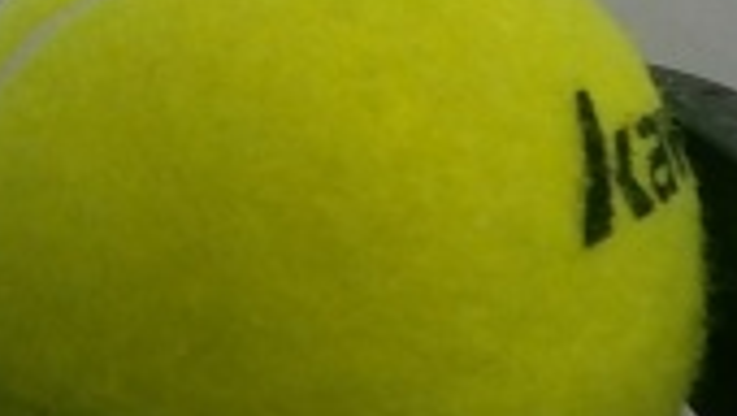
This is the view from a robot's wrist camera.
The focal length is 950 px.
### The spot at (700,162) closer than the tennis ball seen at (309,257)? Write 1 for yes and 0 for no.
0

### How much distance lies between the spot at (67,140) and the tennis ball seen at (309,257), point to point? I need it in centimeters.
About 2.0 cm, straight-line.

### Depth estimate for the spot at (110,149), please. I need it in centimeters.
That's 6.7 cm.

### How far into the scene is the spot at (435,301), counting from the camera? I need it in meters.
Looks like 0.068 m.

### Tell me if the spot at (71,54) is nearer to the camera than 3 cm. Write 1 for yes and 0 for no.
0

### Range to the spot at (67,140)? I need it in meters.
I'd estimate 0.068 m.

